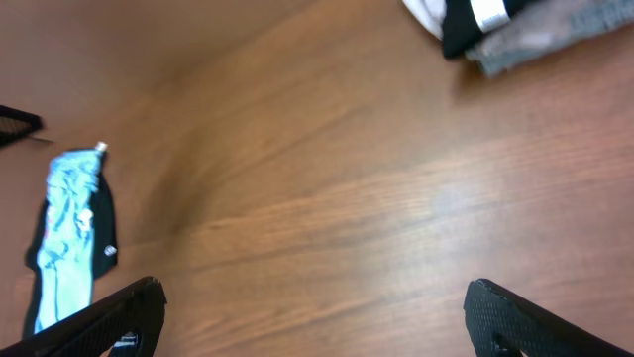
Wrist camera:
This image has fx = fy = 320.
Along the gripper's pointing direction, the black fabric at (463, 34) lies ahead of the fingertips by 303 millimeters.
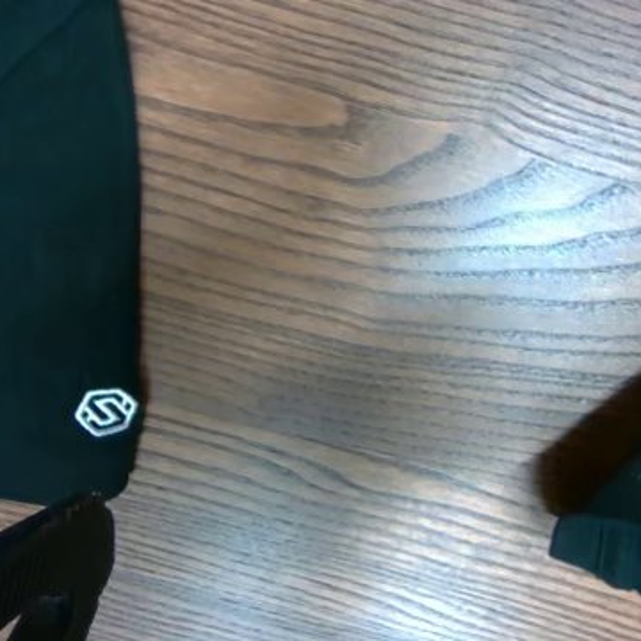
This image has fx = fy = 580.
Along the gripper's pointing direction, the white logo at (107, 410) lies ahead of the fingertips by 97 millimeters.
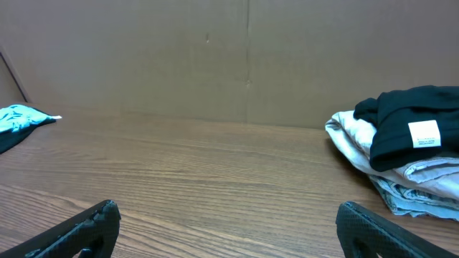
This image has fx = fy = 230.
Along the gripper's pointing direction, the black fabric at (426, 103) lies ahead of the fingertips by 249 millimeters.
